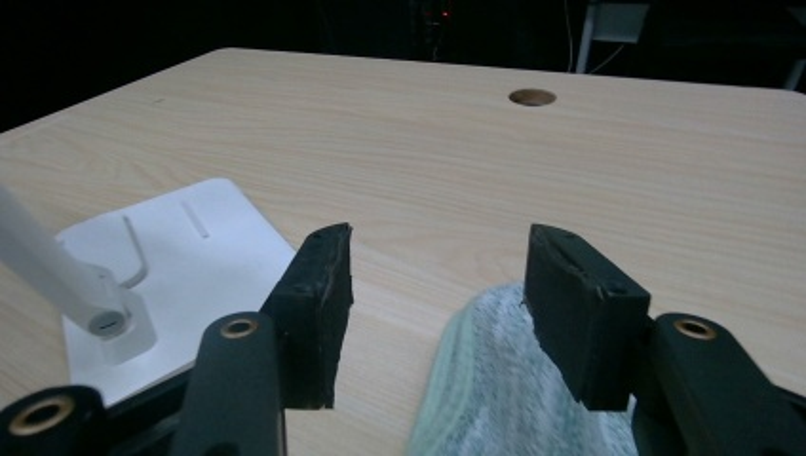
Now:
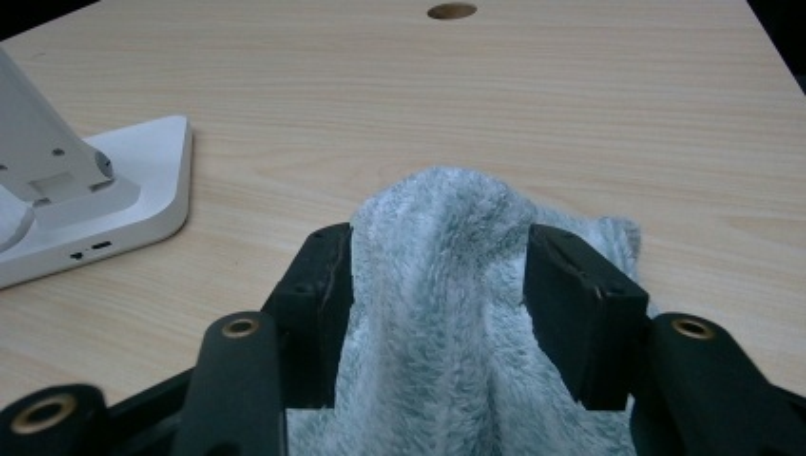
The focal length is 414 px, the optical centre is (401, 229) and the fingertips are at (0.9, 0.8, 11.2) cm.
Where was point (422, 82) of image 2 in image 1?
[510, 168]
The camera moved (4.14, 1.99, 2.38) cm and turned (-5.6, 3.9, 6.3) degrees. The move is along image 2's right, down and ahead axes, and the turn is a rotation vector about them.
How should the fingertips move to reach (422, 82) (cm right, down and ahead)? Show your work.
Match in image 1: (510, 168)
Lens distortion: small
With the camera's turn undone = (510, 168) rotated by (5.6, -3.9, -6.3) degrees = (473, 117)
Disparity in x = 473 − 422 = 51 px
Pixels from centre = 473 − 401 = 72 px
Depth = (focal length × move right − pixels from centre × move ahead) / disparity = (414 × 4.14 − 72 × 2.38) / 51 = (1713.96 − 171.36) / 51 = 1542.6 / 51 = 30.2 cm
Right of the camera = (x − centre x) × depth / focal length = (422 − 401) × 30.2 / 414 = 1.5 cm
Down from the camera = (y − centre y) × depth / focal length = (82 − 229) × 30.2 / 414 = -10.7 cm
Offset = (right, down, depth) − fingertips = (1.5, -10.7, 30.2) − (0.9, 0.8, 11.2) = (0.6, -11.5, 19.0) cm
Would the fingertips close on that exact spot? no
